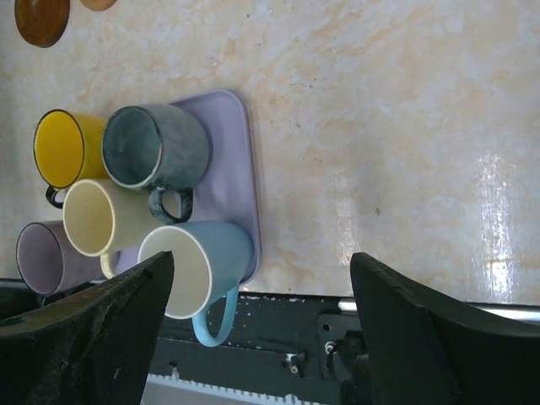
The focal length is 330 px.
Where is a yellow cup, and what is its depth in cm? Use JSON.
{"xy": [68, 138], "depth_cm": 39.8}
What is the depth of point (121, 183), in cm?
32.5
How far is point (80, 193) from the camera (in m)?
0.352
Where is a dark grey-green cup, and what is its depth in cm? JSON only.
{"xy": [141, 155], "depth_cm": 37.4}
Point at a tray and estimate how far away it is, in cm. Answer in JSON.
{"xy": [224, 196], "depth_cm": 38.2}
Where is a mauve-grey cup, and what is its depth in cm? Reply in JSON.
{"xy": [53, 267], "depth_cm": 41.7}
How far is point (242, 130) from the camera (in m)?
0.364
